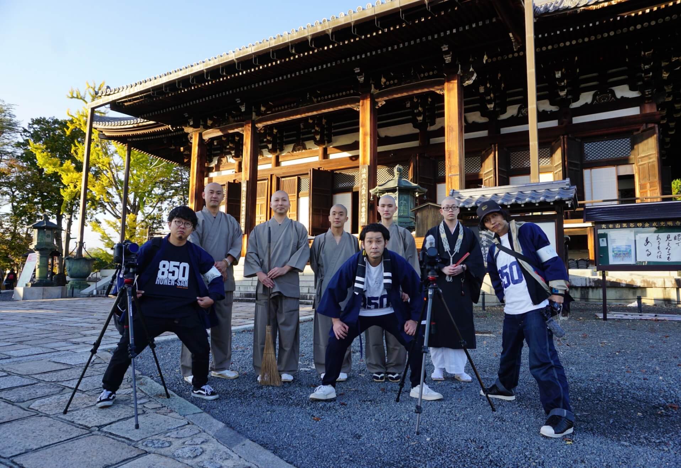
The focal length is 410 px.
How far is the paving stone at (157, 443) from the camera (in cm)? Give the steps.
Edge pixels: (142, 443), (171, 443)
True size ≈ 16.2 cm
Size in the image = 171 − 142 = 29 px
Distance from the camera = focal length × true size ÷ size in the image = 410 × 16.2 ÷ 29 = 229.0 cm
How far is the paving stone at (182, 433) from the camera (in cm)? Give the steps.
Edge pixels: (165, 436), (196, 427)
True size ≈ 18.8 cm
Size in the image = √((196 − 165)² + (436 − 427)²) = 32 px
Distance from the camera = focal length × true size ÷ size in the image = 410 × 18.8 ÷ 32 = 240.9 cm
